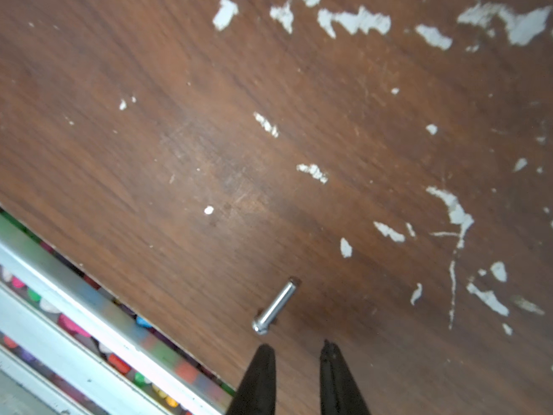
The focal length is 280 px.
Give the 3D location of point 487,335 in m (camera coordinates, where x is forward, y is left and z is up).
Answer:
(0.099, -0.077, -0.044)

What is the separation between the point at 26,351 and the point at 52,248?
0.177ft

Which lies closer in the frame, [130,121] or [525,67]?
[525,67]

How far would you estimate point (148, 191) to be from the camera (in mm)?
108

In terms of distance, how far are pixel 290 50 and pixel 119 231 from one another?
0.293ft

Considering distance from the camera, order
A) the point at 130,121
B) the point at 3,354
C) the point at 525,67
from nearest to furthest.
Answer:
the point at 525,67 < the point at 130,121 < the point at 3,354

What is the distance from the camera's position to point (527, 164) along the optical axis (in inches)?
3.29

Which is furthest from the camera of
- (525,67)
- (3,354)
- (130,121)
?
(3,354)

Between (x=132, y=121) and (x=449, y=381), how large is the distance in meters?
0.148

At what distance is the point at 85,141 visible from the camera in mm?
108

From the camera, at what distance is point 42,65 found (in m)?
0.104

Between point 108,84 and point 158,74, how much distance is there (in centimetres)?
1.9

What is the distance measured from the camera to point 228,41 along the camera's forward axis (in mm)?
91

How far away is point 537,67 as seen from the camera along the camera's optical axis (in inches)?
3.03

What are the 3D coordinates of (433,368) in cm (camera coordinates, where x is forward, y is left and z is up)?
(10.6, -6.1, -5.8)

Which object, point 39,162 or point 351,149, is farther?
point 39,162

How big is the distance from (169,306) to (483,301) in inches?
4.69

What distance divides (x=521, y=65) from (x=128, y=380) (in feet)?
0.612

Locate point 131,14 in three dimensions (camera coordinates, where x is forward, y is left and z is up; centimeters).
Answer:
(9.4, 4.7, 5.9)

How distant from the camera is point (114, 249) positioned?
11.7cm

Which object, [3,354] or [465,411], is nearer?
[465,411]

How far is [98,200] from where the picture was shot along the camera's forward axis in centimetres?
11.3

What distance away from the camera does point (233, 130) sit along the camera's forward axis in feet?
0.319
